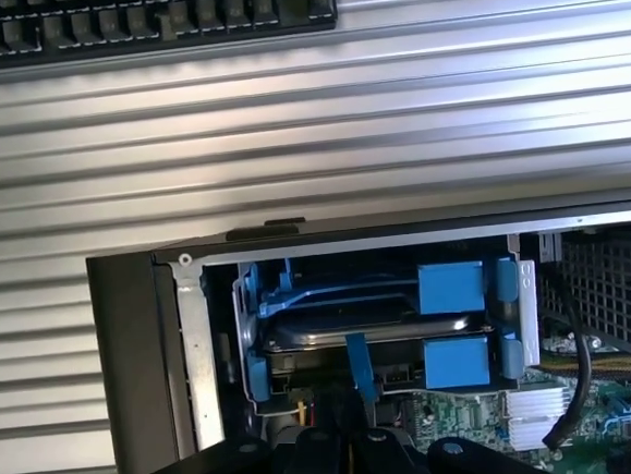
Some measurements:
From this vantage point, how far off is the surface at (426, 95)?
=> Around 33.2 centimeters.
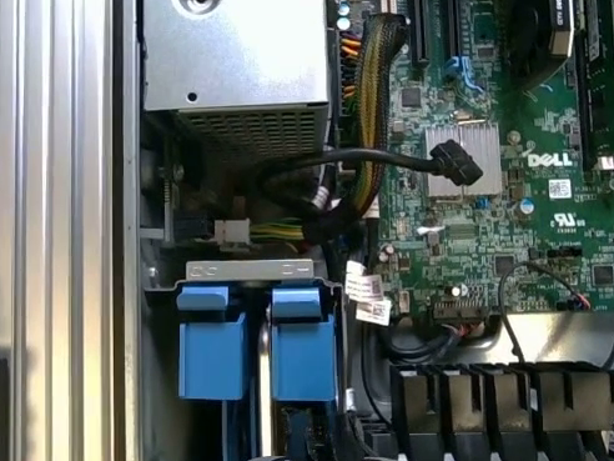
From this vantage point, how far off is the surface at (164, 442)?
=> Around 18.5 centimeters.
